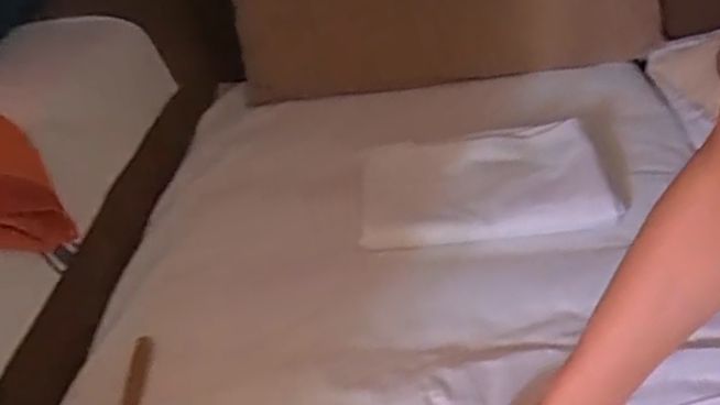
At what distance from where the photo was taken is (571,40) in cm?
126.9

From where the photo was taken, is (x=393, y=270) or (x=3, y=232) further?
(x=393, y=270)

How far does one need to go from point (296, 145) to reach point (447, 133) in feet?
0.811

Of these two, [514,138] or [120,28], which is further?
[120,28]

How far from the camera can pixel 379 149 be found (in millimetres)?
1012

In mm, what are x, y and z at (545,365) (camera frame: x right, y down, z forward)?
(187, 165, 681)

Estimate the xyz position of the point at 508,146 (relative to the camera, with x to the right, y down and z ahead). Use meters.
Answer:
(0.211, -0.079, 0.959)

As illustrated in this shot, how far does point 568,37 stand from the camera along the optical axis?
49.90 inches

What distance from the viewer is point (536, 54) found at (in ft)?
4.171

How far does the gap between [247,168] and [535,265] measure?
475mm

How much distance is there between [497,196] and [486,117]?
26.0 cm

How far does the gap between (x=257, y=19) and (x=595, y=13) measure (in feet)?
2.037

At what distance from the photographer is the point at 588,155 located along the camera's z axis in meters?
0.917

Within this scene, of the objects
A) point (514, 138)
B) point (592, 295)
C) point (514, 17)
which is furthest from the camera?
point (514, 17)

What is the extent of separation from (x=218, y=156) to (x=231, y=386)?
48.7cm

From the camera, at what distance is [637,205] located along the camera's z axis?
0.862m

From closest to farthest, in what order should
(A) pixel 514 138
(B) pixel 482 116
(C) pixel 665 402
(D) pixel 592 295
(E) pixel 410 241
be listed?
(C) pixel 665 402, (D) pixel 592 295, (E) pixel 410 241, (A) pixel 514 138, (B) pixel 482 116

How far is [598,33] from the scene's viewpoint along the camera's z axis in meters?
1.265

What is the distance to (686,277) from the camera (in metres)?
0.468

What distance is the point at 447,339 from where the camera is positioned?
745 mm

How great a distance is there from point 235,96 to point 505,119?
509mm

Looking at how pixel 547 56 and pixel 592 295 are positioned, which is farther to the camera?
pixel 547 56

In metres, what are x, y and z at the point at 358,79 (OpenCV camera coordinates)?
(-0.003, -0.241, 1.324)
